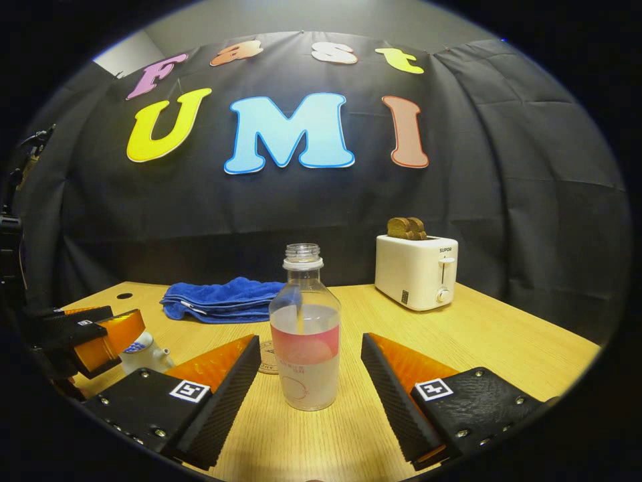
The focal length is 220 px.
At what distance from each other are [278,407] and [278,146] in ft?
2.020

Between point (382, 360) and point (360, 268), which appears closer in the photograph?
point (382, 360)

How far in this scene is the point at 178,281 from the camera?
545 millimetres

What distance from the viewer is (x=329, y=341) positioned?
142 mm

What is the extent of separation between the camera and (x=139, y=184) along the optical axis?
0.479 meters

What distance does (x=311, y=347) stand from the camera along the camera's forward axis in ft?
0.449

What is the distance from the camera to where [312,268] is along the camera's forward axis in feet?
0.492

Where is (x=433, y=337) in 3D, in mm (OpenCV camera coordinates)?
(183, 173, 276)

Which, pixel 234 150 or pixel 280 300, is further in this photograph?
pixel 234 150

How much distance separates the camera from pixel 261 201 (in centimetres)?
53.8

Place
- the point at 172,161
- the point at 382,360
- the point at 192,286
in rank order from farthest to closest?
the point at 172,161, the point at 192,286, the point at 382,360

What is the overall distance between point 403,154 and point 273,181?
385 millimetres

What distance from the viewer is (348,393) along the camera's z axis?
178mm

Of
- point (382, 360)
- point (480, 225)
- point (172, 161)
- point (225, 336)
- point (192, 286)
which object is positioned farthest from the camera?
point (480, 225)

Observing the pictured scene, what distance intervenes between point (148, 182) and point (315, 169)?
528 millimetres

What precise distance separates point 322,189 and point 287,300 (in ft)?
1.470

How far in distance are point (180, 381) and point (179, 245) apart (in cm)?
59.2

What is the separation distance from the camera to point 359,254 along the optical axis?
0.576 m

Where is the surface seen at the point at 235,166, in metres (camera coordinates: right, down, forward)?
(-0.232, -0.234, 0.521)

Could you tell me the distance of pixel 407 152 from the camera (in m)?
0.555

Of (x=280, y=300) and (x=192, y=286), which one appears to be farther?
(x=192, y=286)

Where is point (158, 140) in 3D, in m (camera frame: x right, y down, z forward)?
(-0.534, -0.389, 0.480)

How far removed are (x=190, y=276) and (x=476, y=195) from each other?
3.181 feet
